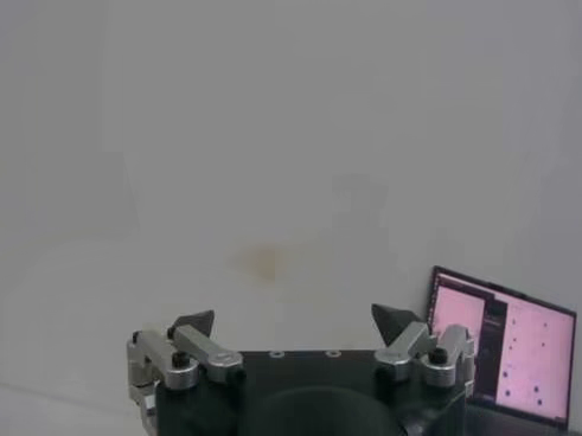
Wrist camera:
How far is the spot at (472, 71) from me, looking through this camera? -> 79.4 centimeters, roughly.
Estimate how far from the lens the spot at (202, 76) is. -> It's roughly 67.0 centimeters from the lens.
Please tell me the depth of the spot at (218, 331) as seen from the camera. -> 68.1 centimeters or so.
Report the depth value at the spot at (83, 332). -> The depth is 63.3 centimeters.
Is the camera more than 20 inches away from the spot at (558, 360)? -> Yes
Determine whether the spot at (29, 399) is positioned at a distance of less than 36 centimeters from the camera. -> No
